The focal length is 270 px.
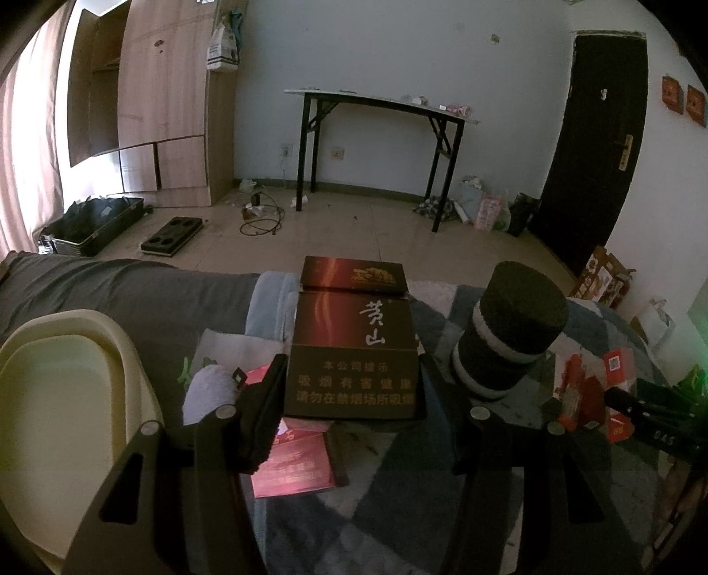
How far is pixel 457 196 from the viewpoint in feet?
6.166

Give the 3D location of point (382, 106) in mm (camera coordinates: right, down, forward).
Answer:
(199, -1093, 1326)

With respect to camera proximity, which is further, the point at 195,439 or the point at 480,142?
the point at 480,142

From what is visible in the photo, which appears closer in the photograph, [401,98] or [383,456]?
[383,456]

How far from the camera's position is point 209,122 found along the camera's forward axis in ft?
4.072

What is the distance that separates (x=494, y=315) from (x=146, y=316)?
315 mm

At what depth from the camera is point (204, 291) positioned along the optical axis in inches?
10.47

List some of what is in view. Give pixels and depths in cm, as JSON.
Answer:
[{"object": "red packet", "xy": [294, 465], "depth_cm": 13.2}, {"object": "dark brown cigarette box", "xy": [352, 350], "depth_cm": 10.5}, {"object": "cream tray", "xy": [133, 354], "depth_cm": 17.0}]

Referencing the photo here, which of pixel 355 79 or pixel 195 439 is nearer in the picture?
pixel 195 439

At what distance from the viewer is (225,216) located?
1477 millimetres

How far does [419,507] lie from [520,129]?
89.94 inches

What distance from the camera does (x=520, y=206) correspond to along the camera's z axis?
172.3 centimetres

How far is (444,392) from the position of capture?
87 millimetres

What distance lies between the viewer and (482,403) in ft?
0.677

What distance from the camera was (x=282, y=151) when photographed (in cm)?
173.5

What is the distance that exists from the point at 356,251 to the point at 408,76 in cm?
127.0

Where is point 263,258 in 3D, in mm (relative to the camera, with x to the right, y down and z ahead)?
(-387, -157, 1205)

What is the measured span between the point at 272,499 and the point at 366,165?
6.620ft
